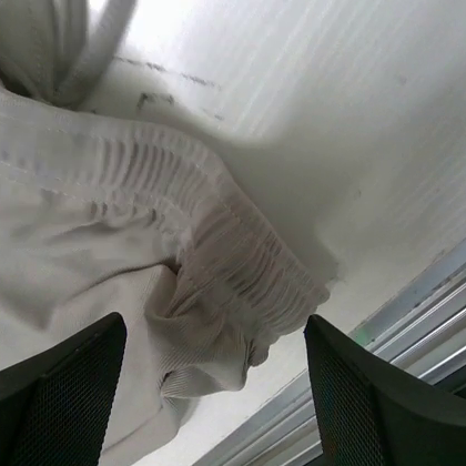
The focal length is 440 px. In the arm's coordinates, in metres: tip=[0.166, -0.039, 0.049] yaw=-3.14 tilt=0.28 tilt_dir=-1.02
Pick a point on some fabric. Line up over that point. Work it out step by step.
Fabric: at (33, 219)
Where the gripper would land: (221, 293)
Gap right in the image ≈ -0.069 m
Gap up in the image ≈ 0.024 m
Image right, in the arm's axes = (cos(yaw), sin(yaw)) = (cos(-3.14), sin(-3.14)) = (-1.000, -0.002)
Image up, in the arm's axes = (-sin(yaw), cos(yaw)) = (0.002, -1.000)
Move = gap right × image right + gap up × image up = -0.069 × (-1.000, -0.002) + 0.024 × (0.002, -1.000) = (0.069, -0.024) m
Goal = tip + move = (0.166, -0.039) + (0.069, -0.024) = (0.235, -0.063) m
Distance to move = √(0.069² + (-0.024)²) = 0.073 m
Lined up before moving (within 0.02 m)? 0.073 ≥ 0.02, so no
